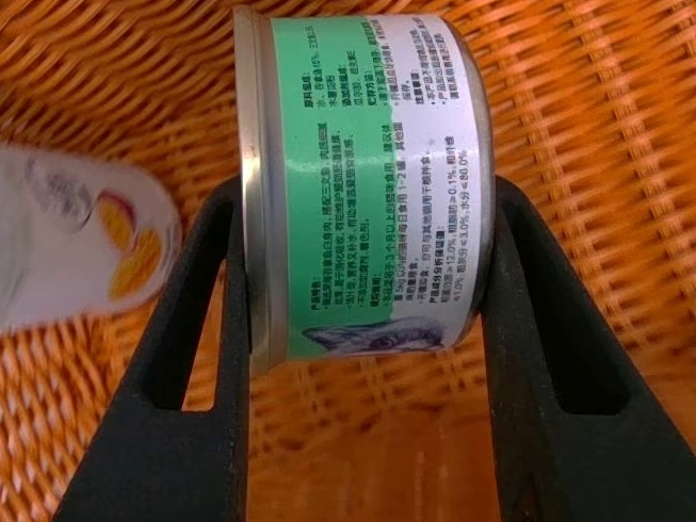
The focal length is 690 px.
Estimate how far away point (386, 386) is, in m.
0.227
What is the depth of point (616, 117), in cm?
20.1
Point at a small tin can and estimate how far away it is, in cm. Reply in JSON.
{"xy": [360, 95], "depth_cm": 9.6}
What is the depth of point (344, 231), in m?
0.094
